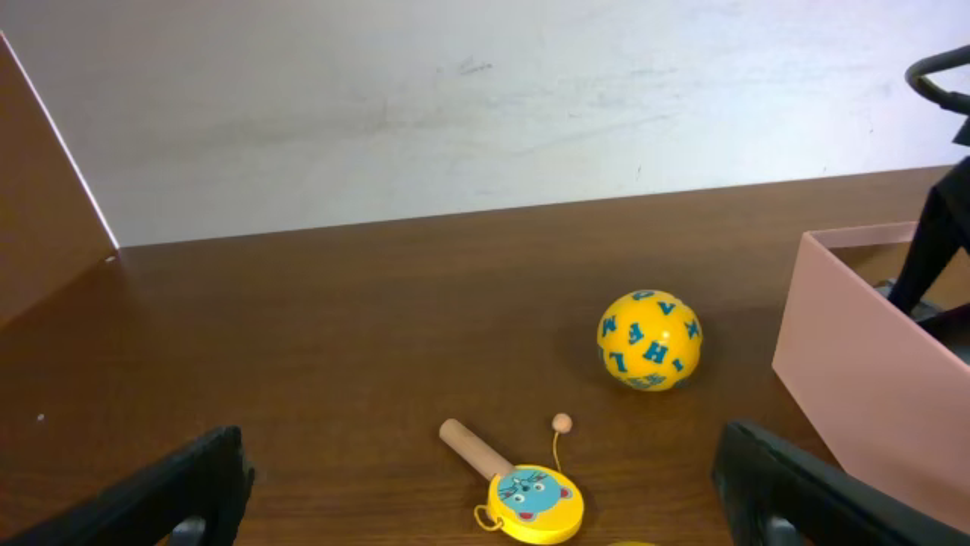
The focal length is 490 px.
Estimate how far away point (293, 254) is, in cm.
60.1
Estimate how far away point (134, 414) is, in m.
0.385
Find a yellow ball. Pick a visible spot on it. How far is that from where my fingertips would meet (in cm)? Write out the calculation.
Where the fingertips would meet: at (483, 448), depth ≈ 9.5 cm
Yellow ball: at (647, 335), depth ≈ 31.4 cm
Forward = object depth - fingertip depth = 31.4 - 9.5 = 21.9 cm
Right of the fingertips ≈ 10.3 cm
Down from the fingertips ≈ 0.6 cm
Straight-line distance = √(forward² + right² + down²) = √(21.9² + 10.3² + 0.6²) = 24.2 cm
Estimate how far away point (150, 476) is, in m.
0.071
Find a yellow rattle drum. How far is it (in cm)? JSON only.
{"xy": [534, 508], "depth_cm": 25.1}
